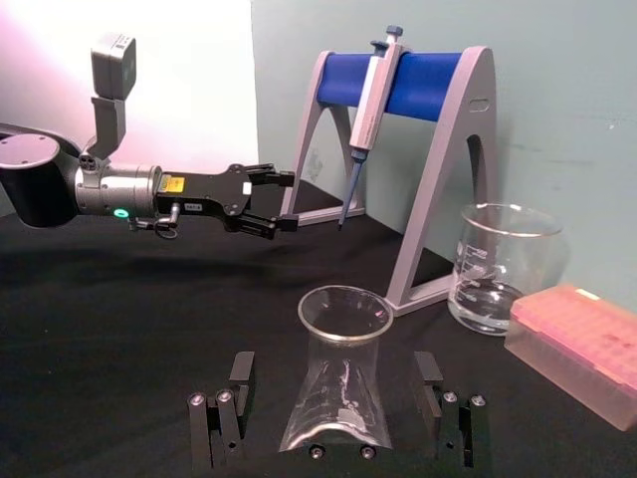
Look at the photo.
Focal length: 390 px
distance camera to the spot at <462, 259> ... 405 mm
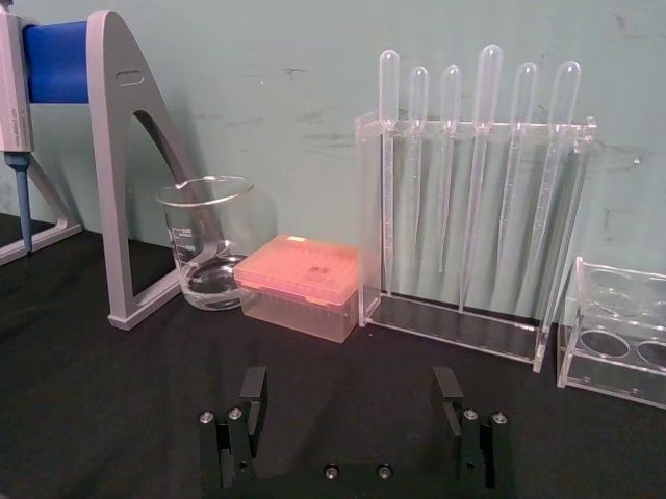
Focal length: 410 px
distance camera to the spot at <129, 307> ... 393 mm
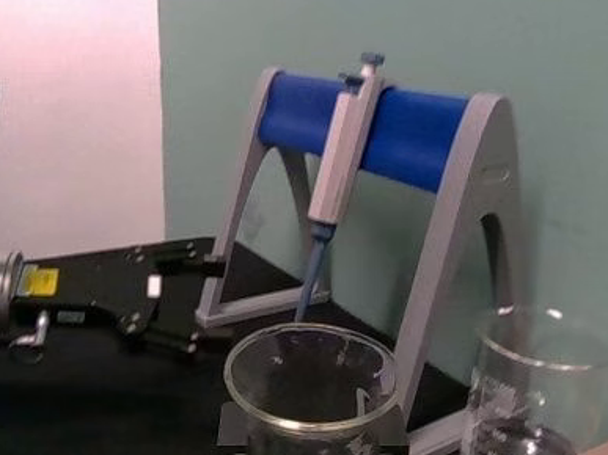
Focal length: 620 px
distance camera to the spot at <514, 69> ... 494 mm
